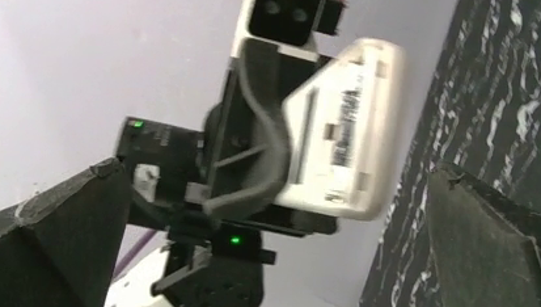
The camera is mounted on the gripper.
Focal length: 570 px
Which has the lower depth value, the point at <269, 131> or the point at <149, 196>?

The point at <269, 131>

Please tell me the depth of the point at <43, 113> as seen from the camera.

Around 30.9 inches

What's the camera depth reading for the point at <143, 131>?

Around 14.9 inches

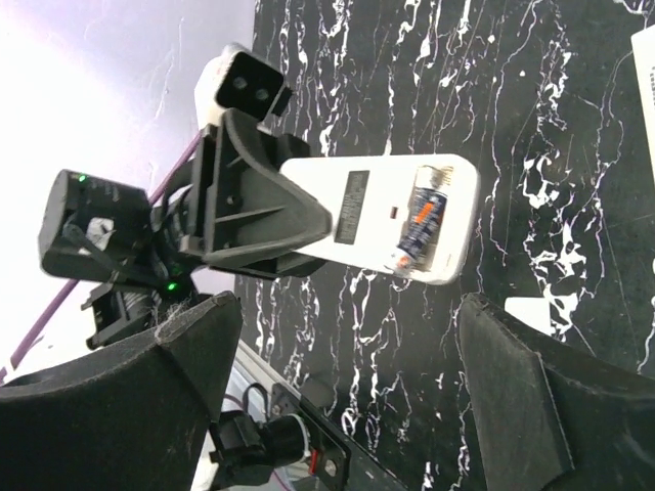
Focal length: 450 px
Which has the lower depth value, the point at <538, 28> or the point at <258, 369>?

The point at <538, 28>

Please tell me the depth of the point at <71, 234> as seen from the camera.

Around 11.5 inches

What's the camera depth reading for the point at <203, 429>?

Around 4.6 inches

